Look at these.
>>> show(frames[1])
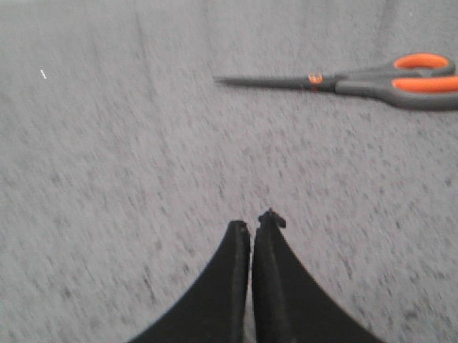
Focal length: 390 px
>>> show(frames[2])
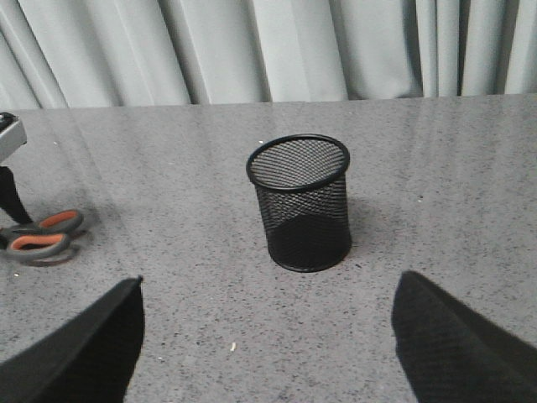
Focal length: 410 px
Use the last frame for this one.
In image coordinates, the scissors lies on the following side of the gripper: left.
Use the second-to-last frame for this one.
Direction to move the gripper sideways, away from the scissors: left.
